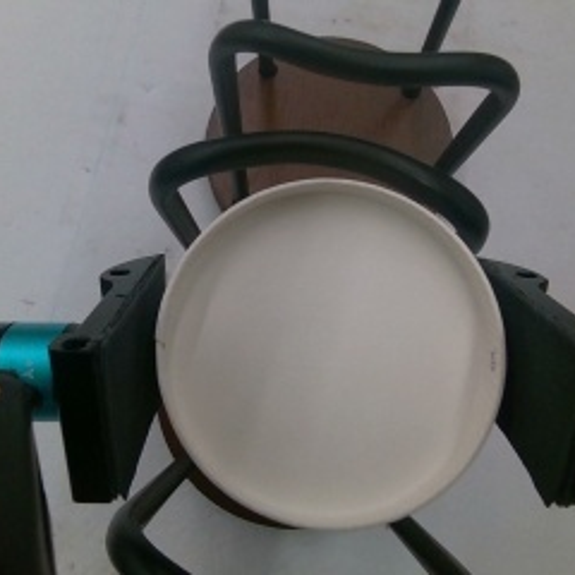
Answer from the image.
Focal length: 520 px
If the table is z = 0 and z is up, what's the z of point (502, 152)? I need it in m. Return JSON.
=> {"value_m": 0.000}
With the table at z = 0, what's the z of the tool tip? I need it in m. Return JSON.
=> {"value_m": 0.107}
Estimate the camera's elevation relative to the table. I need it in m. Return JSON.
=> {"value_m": 0.220}
